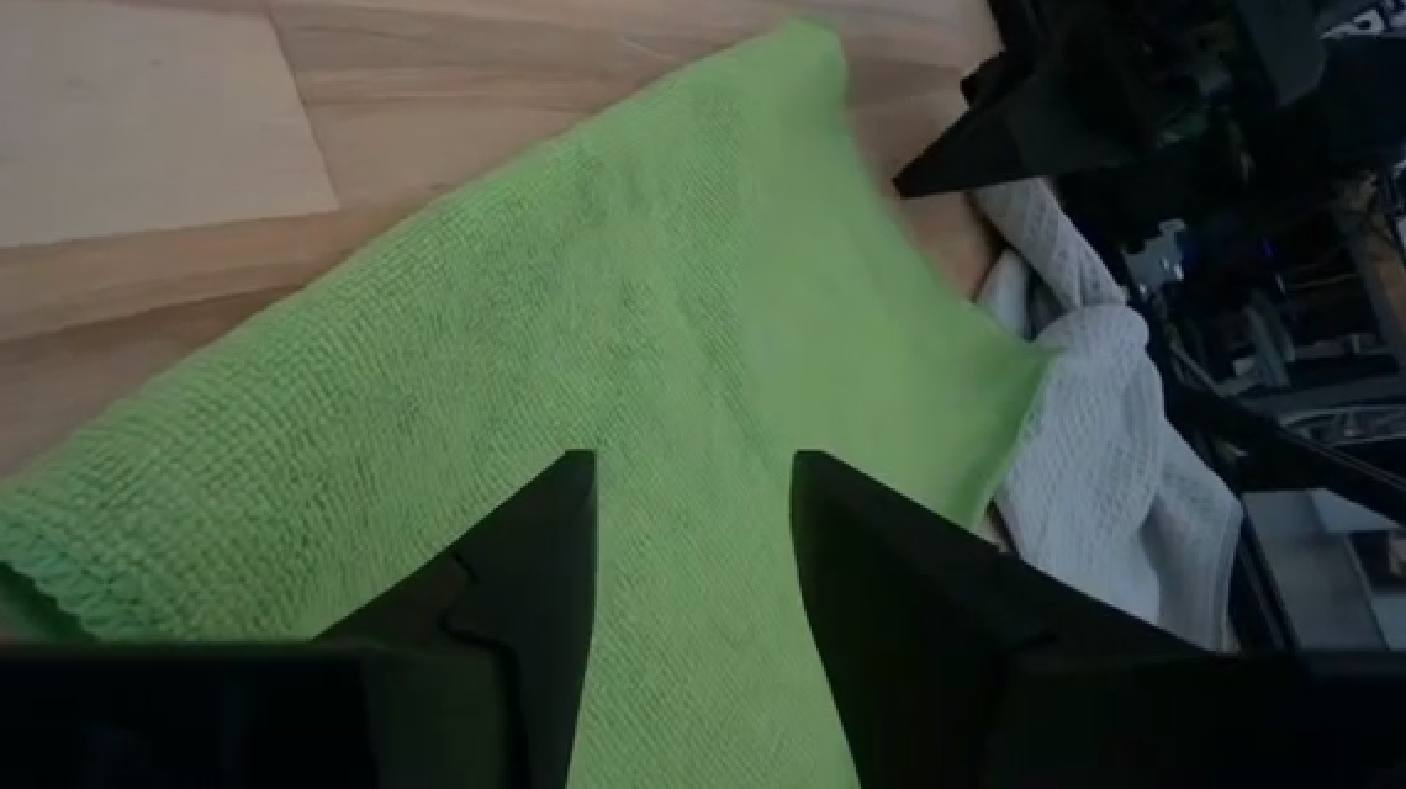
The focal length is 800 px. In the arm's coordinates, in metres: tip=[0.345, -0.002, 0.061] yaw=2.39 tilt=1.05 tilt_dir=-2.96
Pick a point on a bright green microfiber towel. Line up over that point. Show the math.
Bright green microfiber towel: pixel (664, 304)
Where the gripper would land: (432, 552)
Offset right in the picture ≈ 0.061 m
Offset up in the picture ≈ 0.074 m
Picture right, in the arm's axes = (cos(yaw), sin(yaw)) = (cos(2.39), sin(2.39)) = (-0.731, 0.683)
Picture up, in the arm's axes = (-sin(yaw), cos(yaw)) = (-0.683, -0.731)
Move = offset right * picture right + offset up * picture up = 0.061 * (-0.731, 0.683) + 0.074 * (-0.683, -0.731) = (-0.095, -0.012) m
New position = tip + move = (0.345, -0.002) + (-0.095, -0.012) = (0.250, -0.014) m
Length of the move = sqrt((-0.095)^2 + (-0.012)^2) = 0.096 m
Lined up to begin with (within 0.02 m)? 0.096 >= 0.02, so no
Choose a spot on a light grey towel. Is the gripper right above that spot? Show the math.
Light grey towel: pixel (1113, 504)
Where the gripper would land: (432, 552)
Offset right in the picture ≈ 0.381 m
Offset up in the picture ≈ 0.068 m
Picture right, in the arm's axes = (cos(yaw), sin(yaw)) = (cos(2.39), sin(2.39)) = (-0.731, 0.683)
Picture up, in the arm's axes = (-sin(yaw), cos(yaw)) = (-0.683, -0.731)
Move = offset right * picture right + offset up * picture up = 0.381 * (-0.731, 0.683) + 0.068 * (-0.683, -0.731) = (-0.325, 0.211) m
New position = tip + move = (0.345, -0.002) + (-0.325, 0.211) = (0.020, 0.209) m
Length of the move = sqrt((-0.325)^2 + 0.211^2) = 0.387 m
Lined up (within 0.02 m)? 0.387 >= 0.02, so no
